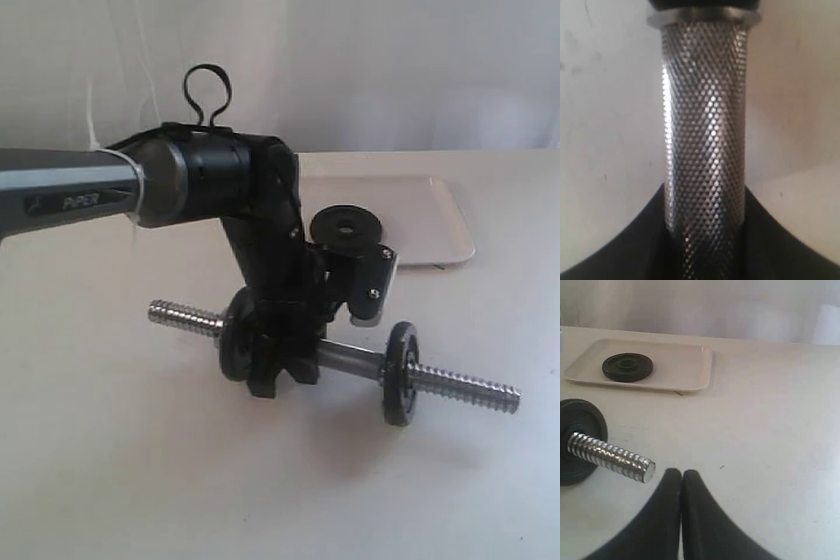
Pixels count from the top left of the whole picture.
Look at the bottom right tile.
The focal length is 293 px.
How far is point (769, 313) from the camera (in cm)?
66.7
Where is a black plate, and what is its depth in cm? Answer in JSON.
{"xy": [627, 367], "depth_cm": 52.7}
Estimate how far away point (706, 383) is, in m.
0.508
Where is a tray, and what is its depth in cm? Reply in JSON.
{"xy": [698, 369], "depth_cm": 55.3}
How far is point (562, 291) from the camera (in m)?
0.726
